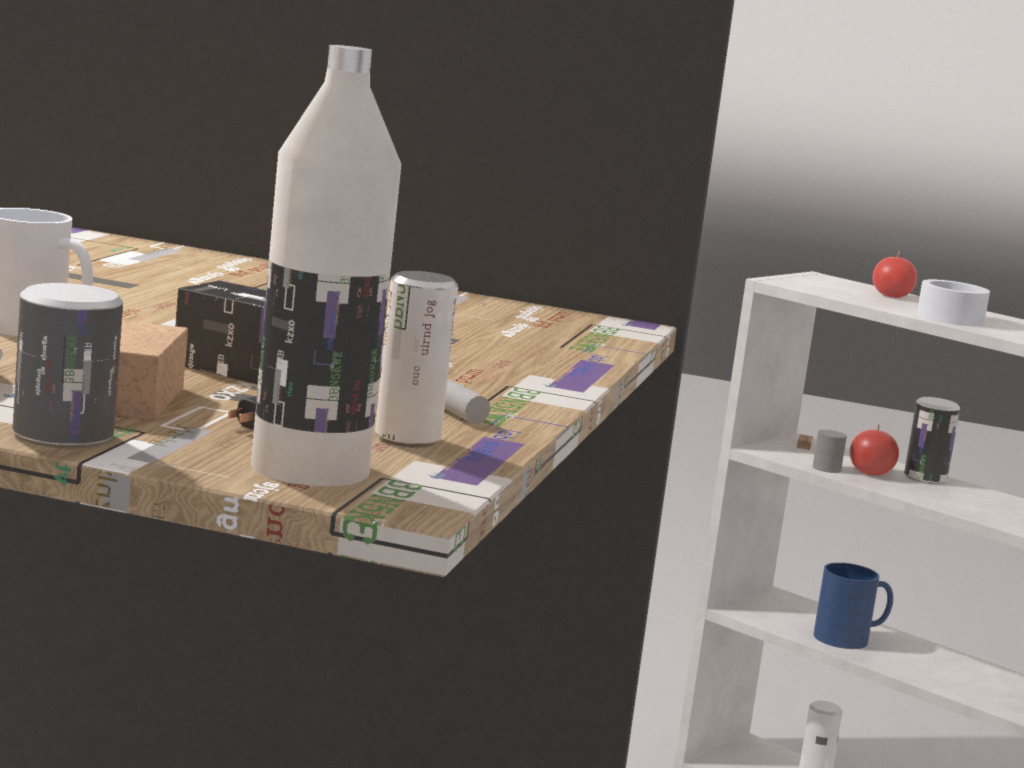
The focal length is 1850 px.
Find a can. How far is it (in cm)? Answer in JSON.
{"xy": [416, 358], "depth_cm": 145.0}
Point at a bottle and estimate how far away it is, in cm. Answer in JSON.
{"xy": [327, 284], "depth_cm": 130.5}
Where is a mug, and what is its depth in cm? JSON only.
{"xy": [34, 257], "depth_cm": 167.0}
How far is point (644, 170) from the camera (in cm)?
207.5
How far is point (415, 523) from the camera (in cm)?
128.1
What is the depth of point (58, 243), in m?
1.681
